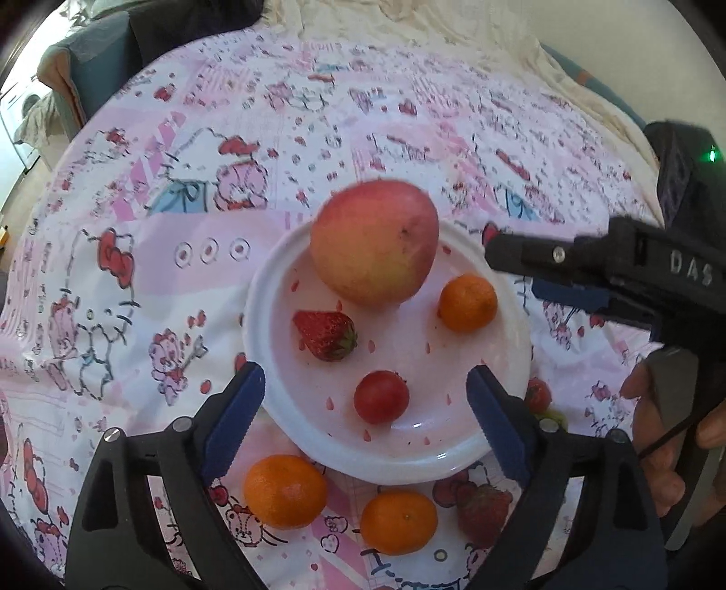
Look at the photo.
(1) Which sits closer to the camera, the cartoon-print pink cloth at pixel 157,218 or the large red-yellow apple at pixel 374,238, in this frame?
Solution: large red-yellow apple
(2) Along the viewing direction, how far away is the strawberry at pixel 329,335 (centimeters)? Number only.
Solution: 15.5
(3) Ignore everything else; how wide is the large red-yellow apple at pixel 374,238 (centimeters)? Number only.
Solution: 7.2
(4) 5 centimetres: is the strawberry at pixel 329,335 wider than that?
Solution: No.
